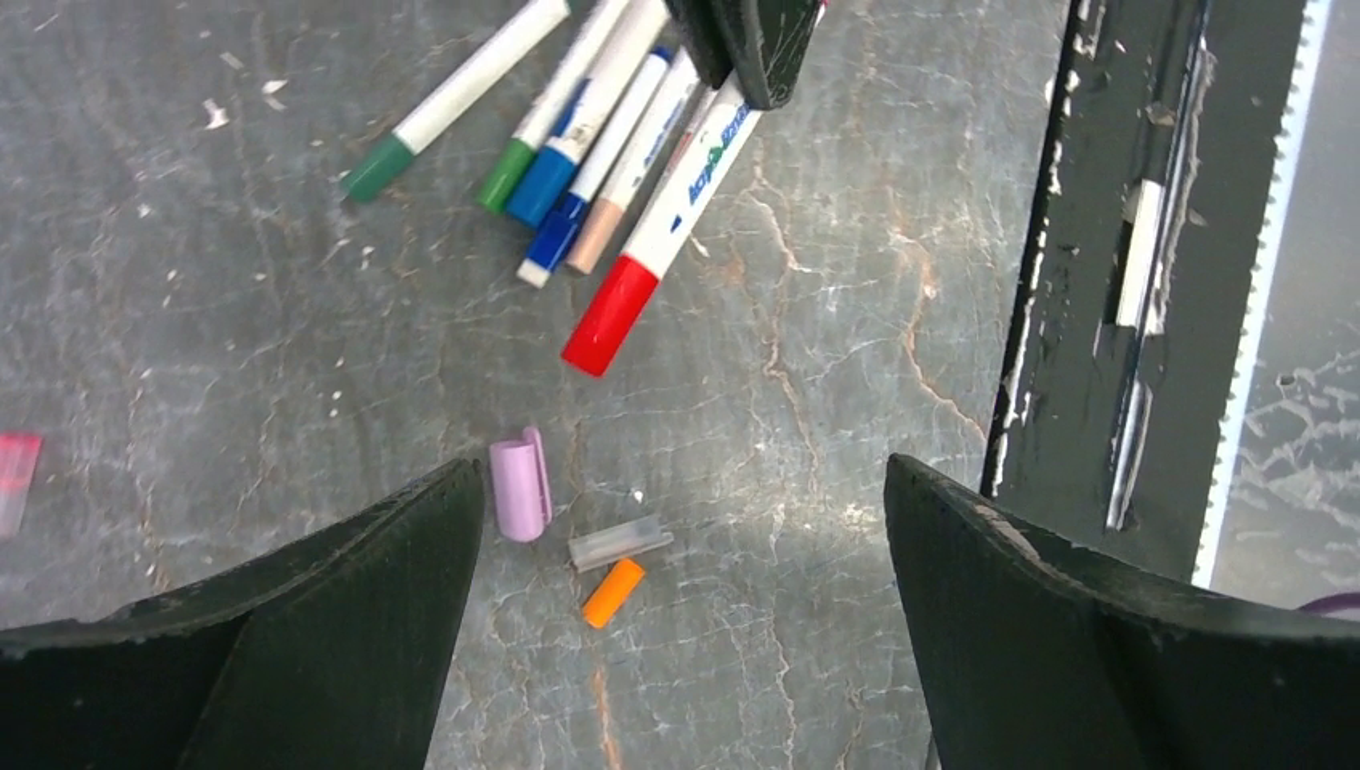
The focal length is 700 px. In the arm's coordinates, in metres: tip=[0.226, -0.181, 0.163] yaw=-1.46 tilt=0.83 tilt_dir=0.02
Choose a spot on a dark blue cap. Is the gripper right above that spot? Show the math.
Dark blue cap: at (558, 231)
Where the gripper would land: (650, 411)
Offset right in the image ~ -0.037 m
Offset up in the image ~ 0.075 m
Image right, in the arm's axes = (cos(yaw), sin(yaw)) = (cos(-1.46), sin(-1.46)) = (0.111, -0.994)
Image up, in the arm's axes = (-sin(yaw), cos(yaw)) = (0.994, 0.111)
Move = offset right * image right + offset up * image up = -0.037 * (0.111, -0.994) + 0.075 * (0.994, 0.111) = (0.070, 0.045) m
Target = tip + move = (0.226, -0.181) + (0.070, 0.045) = (0.296, -0.136) m
Distance to move = sqrt(0.070**2 + 0.045**2) = 0.083 m
Lined up (within 0.02 m)? 0.083 >= 0.02, so no
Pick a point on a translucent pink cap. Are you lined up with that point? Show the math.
Translucent pink cap: at (21, 445)
Where the gripper would land: (650, 411)
Offset right in the image ~ -0.242 m
Offset up in the image ~ -0.008 m
Image right, in the arm's axes = (cos(yaw), sin(yaw)) = (cos(-1.46), sin(-1.46)) = (0.111, -0.994)
Image up, in the arm's axes = (-sin(yaw), cos(yaw)) = (0.994, 0.111)
Move = offset right * image right + offset up * image up = -0.242 * (0.111, -0.994) + (-0.008) * (0.994, 0.111) = (-0.035, 0.240) m
Target = tip + move = (0.226, -0.181) + (-0.035, 0.240) = (0.191, 0.059) m
Distance to move = sqrt((-0.035)**2 + 0.240**2) = 0.243 m
Lined up (within 0.02 m)? 0.243 >= 0.02, so no
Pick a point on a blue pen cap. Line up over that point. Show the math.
Blue pen cap: at (550, 175)
Where the gripper would land: (650, 411)
Offset right in the image ~ -0.040 m
Offset up in the image ~ 0.097 m
Image right, in the arm's axes = (cos(yaw), sin(yaw)) = (cos(-1.46), sin(-1.46)) = (0.111, -0.994)
Image up, in the arm's axes = (-sin(yaw), cos(yaw)) = (0.994, 0.111)
Move = offset right * image right + offset up * image up = -0.040 * (0.111, -0.994) + 0.097 * (0.994, 0.111) = (0.092, 0.051) m
Target = tip + move = (0.226, -0.181) + (0.092, 0.051) = (0.318, -0.130) m
Distance to move = sqrt(0.092**2 + 0.051**2) = 0.105 m
Lined up already (within 0.02 m)? 0.105 >= 0.02, so no
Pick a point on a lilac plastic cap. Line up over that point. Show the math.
Lilac plastic cap: at (517, 456)
Where the gripper would land: (650, 411)
Offset right in the image ~ -0.054 m
Offset up in the image ~ -0.015 m
Image right, in the arm's axes = (cos(yaw), sin(yaw)) = (cos(-1.46), sin(-1.46)) = (0.111, -0.994)
Image up, in the arm's axes = (-sin(yaw), cos(yaw)) = (0.994, 0.111)
Move = offset right * image right + offset up * image up = -0.054 * (0.111, -0.994) + (-0.015) * (0.994, 0.111) = (-0.021, 0.052) m
Target = tip + move = (0.226, -0.181) + (-0.021, 0.052) = (0.205, -0.129) m
Distance to move = sqrt((-0.021)**2 + 0.052**2) = 0.056 m
Lined up already (within 0.02 m)? 0.056 >= 0.02, so no
